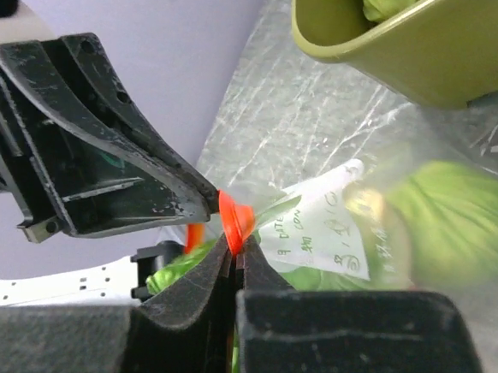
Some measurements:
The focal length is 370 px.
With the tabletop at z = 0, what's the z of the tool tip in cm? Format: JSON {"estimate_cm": 25.8}
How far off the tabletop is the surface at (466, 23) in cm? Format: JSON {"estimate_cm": 13.5}
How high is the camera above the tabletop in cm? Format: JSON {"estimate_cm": 34.7}
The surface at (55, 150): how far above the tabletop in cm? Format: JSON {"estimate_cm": 31.8}
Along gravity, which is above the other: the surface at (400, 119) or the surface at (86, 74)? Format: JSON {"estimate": "surface at (86, 74)"}
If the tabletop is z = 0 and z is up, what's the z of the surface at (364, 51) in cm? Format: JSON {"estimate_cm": 16.2}
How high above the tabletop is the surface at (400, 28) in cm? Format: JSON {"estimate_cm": 16.5}
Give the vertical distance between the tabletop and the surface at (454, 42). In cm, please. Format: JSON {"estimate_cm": 12.1}
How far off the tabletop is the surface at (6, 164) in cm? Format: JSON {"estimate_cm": 33.5}
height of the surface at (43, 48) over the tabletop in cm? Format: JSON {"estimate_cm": 33.5}
